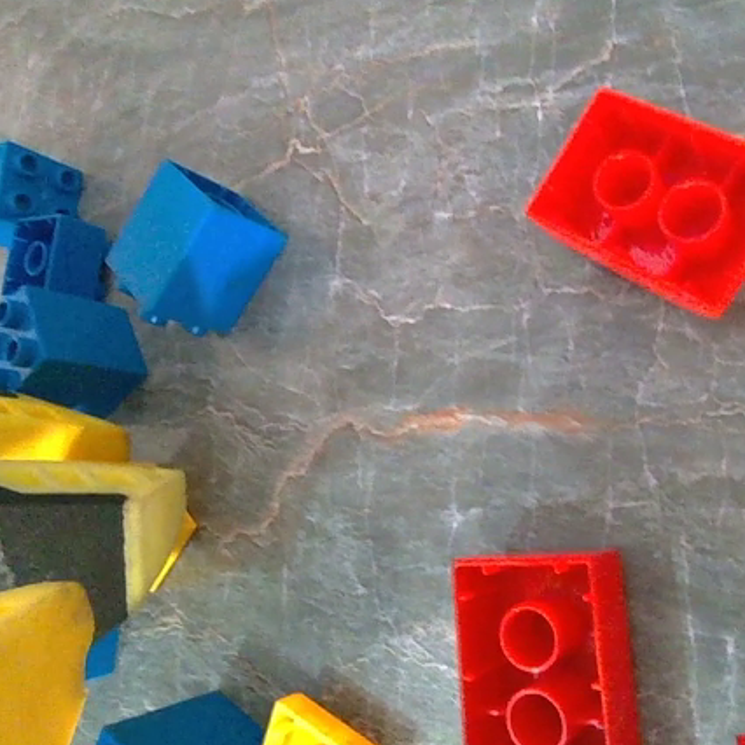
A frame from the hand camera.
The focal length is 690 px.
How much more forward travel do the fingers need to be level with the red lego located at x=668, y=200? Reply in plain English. 0.069 m.
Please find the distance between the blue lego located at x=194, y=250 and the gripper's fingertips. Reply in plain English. 0.142 m.
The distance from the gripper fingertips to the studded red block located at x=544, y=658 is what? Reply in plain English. Roughly 0.055 m.
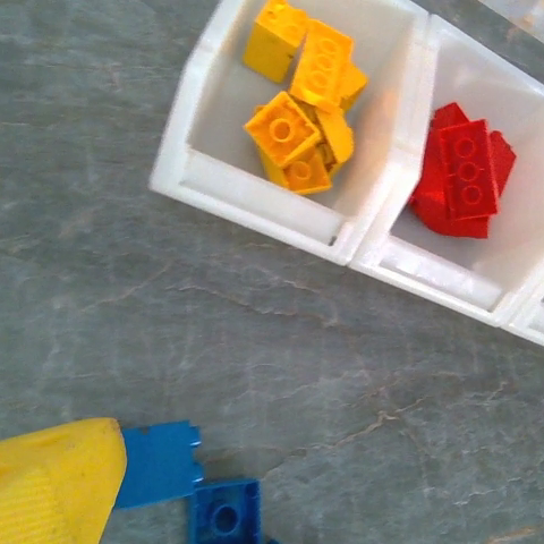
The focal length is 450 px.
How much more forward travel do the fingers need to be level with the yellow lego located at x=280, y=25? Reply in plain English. 0.264 m.
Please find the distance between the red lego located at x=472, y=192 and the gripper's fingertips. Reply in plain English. 0.250 m.
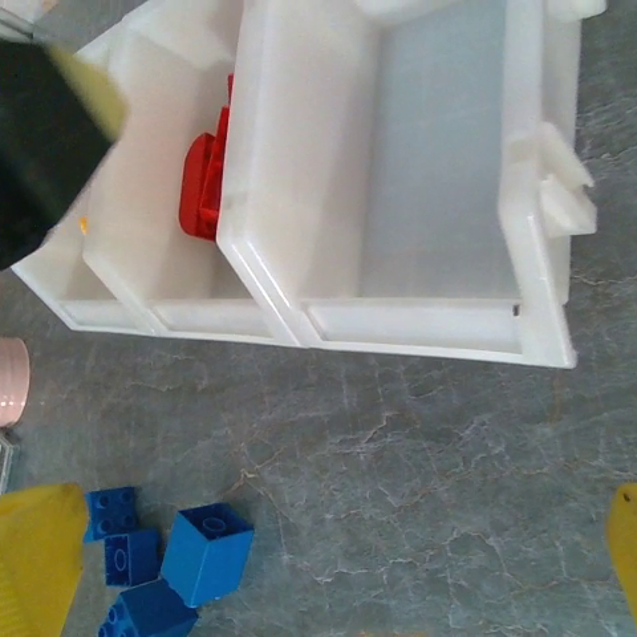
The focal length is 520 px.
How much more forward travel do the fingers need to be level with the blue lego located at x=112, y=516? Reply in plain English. 0.186 m.
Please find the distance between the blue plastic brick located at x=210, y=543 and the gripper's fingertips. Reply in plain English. 0.207 m.
